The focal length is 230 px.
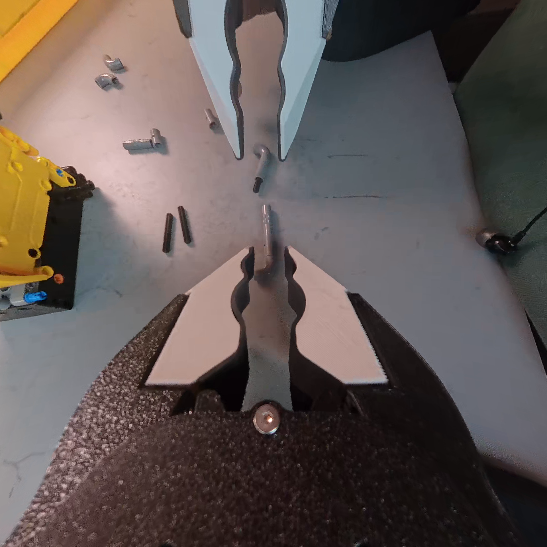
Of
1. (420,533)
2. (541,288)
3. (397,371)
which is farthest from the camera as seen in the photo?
(541,288)

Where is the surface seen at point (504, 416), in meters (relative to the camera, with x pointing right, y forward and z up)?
(0.128, 0.127, -0.079)

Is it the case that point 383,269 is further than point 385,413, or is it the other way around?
point 383,269

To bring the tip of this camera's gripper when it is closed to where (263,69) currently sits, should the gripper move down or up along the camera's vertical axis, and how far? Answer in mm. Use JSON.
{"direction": "up", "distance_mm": 175}

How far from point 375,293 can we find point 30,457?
23.7 cm

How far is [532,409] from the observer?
12.7 centimetres

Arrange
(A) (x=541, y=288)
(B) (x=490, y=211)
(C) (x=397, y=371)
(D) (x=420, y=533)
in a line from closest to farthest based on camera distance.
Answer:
(D) (x=420, y=533) < (C) (x=397, y=371) < (A) (x=541, y=288) < (B) (x=490, y=211)

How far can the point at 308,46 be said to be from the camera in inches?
4.91

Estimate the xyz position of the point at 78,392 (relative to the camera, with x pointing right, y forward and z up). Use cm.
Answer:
(-12.6, 14.8, -7.7)

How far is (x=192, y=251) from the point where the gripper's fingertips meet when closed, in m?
0.062

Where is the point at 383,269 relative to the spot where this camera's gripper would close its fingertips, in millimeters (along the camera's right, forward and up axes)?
(75, 2, -12)

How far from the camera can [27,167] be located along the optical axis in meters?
0.140

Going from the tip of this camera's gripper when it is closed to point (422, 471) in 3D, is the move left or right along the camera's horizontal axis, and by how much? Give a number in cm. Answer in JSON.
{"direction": "right", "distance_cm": 2.9}

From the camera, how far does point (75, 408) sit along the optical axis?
145mm

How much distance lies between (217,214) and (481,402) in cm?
20.5

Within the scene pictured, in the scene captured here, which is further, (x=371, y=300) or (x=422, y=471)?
(x=371, y=300)

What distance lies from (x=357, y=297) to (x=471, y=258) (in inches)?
4.50

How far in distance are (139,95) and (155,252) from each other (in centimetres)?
16.3

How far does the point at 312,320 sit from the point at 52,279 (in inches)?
6.90

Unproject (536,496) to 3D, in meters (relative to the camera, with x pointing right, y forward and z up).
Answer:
(0.121, 0.106, -0.102)

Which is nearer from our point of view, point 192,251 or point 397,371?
point 397,371

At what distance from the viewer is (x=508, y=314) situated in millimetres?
141

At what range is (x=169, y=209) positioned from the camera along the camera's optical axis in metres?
0.181

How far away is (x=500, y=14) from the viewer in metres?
0.216

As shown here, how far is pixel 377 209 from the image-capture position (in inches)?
6.59

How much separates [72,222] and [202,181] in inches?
4.02

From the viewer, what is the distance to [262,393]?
0.460ft
